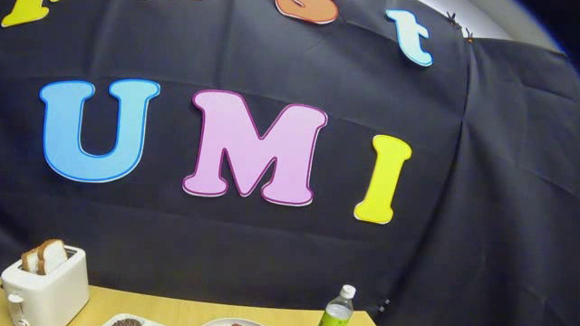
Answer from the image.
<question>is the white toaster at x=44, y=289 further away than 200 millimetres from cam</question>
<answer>yes</answer>
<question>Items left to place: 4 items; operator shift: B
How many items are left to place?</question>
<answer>There are 4 items left to place.</answer>
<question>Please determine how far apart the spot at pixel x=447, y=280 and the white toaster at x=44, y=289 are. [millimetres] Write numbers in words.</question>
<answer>one thousand one hundred eighty-six millimetres</answer>
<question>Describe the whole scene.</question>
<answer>A black cloth hangs as a backdrop, with big cut-out letters in several colours fixed to it. Below it is a light wooden table holding a white toaster with bread in it, partly visible dishes and a bottle with a green label or contents. The view is tilted and the lower part of the table is cut off.</answer>
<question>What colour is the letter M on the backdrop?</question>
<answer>Pink with a purple edge</answer>
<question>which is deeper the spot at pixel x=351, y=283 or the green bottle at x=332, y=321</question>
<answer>the spot at pixel x=351, y=283</answer>
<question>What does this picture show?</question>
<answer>A table with a toaster, dishes and a bottle stands in front of a black cloth decorated with large colourful letters.</answer>
